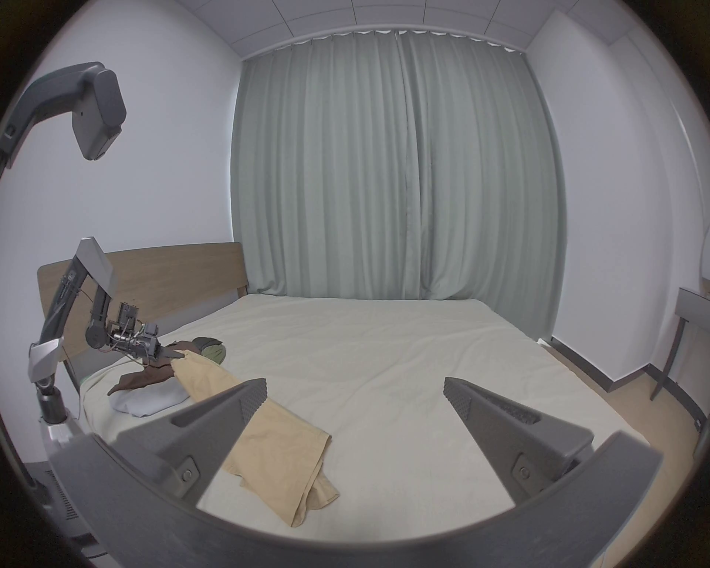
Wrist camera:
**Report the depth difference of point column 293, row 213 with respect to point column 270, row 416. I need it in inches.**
About 43.4 inches further away.

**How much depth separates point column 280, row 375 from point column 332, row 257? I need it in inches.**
35.1 inches, approximately.

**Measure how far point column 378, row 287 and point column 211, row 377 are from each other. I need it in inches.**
Best guess: 49.6 inches.

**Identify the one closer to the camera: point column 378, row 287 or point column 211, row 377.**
The closer one is point column 211, row 377.

